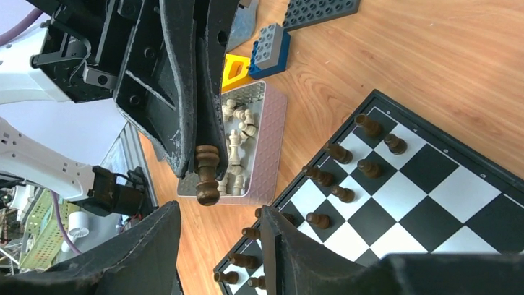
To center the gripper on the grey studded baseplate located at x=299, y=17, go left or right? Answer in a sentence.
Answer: Relative to the gripper, the grey studded baseplate located at x=299, y=17 is on the right.
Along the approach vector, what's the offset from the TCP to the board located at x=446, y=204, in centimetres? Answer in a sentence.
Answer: Along where the gripper points, the separation between its tips and the board located at x=446, y=204 is 6.6 centimetres.
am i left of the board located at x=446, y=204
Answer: Yes.
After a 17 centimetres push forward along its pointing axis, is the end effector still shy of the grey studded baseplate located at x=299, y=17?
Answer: Yes.
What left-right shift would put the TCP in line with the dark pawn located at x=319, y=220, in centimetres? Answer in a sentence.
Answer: I need to move sideways to line up with the dark pawn located at x=319, y=220, and the move is 9.9 centimetres to the right.
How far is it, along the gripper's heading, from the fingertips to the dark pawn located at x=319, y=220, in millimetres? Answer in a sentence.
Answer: The approach depth from the fingertips to the dark pawn located at x=319, y=220 is about 91 millimetres.
